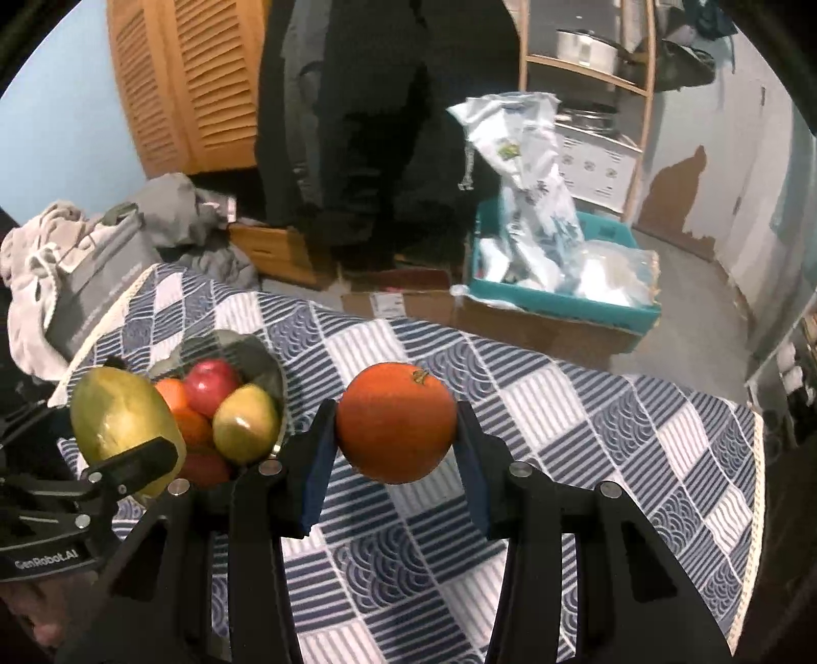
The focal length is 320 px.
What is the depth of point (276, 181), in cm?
59.5
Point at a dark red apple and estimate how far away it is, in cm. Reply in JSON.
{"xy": [211, 381], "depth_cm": 29.7}
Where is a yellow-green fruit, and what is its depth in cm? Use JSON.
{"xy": [128, 409], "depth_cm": 11.2}
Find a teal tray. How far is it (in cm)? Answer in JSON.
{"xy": [557, 305], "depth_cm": 44.8}
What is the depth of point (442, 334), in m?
0.360
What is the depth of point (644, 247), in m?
1.129
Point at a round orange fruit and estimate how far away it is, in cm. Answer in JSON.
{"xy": [395, 420], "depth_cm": 9.8}
